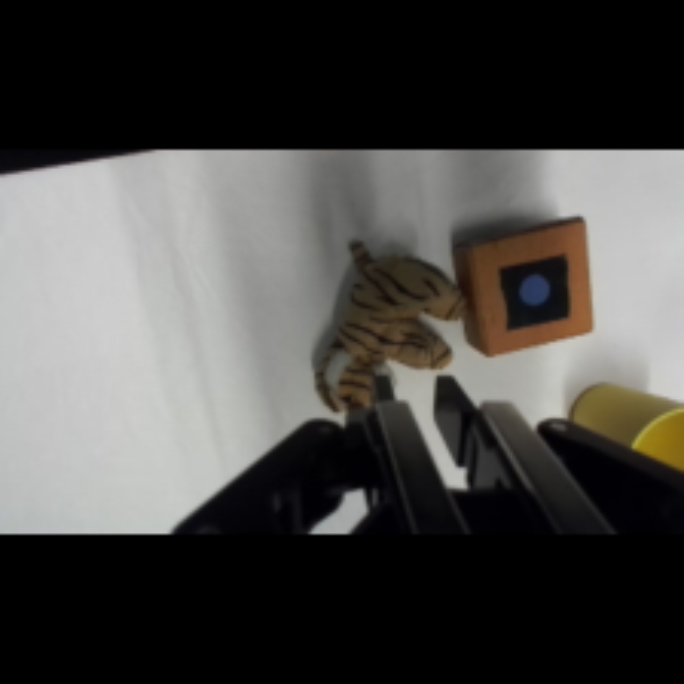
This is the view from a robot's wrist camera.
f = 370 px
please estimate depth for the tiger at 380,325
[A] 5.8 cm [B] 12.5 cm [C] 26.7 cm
[C]
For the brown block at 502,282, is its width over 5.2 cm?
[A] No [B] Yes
[B]
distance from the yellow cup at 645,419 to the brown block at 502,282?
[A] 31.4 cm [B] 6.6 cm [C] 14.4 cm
[C]
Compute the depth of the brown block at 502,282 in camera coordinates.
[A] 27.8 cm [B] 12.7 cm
[A]
